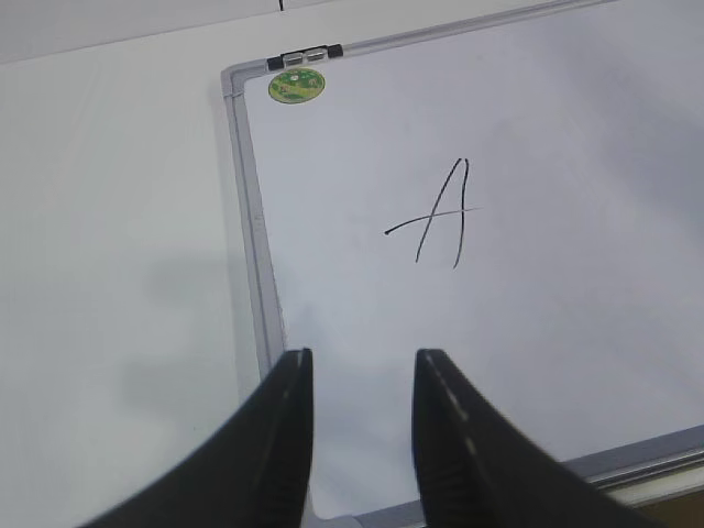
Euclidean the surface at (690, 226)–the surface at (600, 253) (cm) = 6.6
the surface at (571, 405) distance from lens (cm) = 30.3
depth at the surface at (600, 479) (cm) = 27.9
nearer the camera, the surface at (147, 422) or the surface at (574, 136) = surface at (147, 422)
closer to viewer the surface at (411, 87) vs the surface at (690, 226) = surface at (690, 226)
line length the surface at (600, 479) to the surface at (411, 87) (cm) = 34.5
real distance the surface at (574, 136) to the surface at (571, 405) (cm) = 22.5
